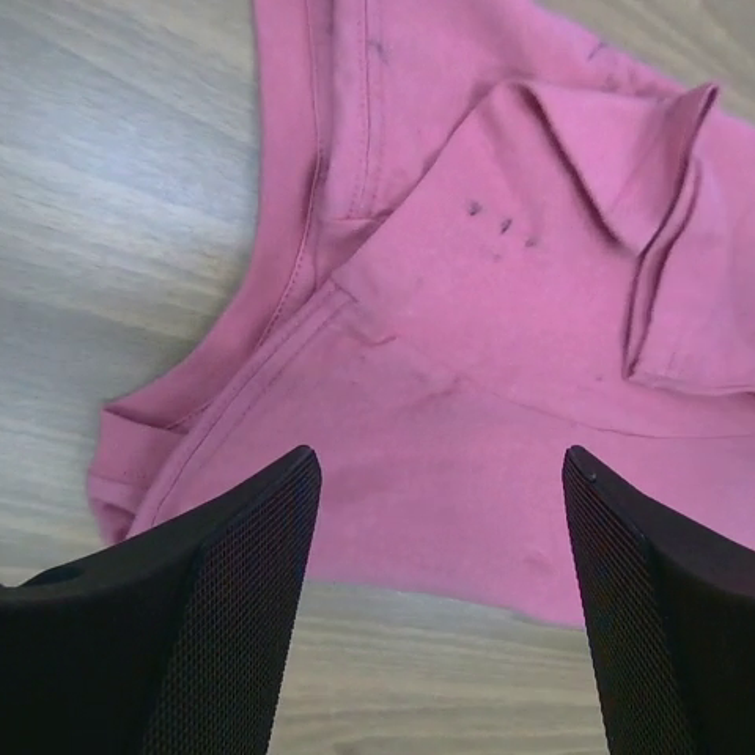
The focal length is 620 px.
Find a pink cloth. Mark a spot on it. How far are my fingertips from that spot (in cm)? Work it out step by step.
Where the fingertips would meet: pixel (439, 453), depth ~ 14.9 cm
Pink cloth: pixel (527, 252), depth ~ 24.1 cm
Ahead = object depth - fingertip depth = 24.1 - 14.9 = 9.2 cm
Right of the fingertips ~ 3.1 cm
Down from the fingertips ~ -6.9 cm
Total distance = sqrt(ahead**2 + right**2 + down**2) = sqrt(9.2**2 + 3.1**2 + (-6.9)**2) = 11.9 cm
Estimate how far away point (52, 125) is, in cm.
18.2
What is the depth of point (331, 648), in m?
0.248
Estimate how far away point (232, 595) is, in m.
0.096
